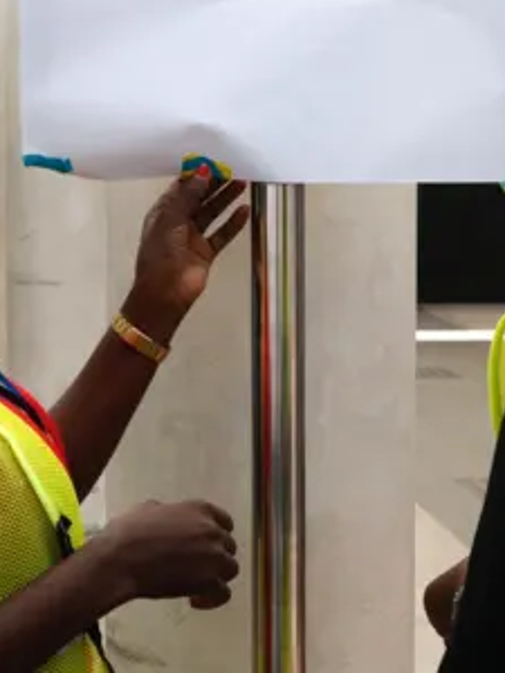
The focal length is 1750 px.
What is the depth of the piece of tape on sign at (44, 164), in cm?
202.4
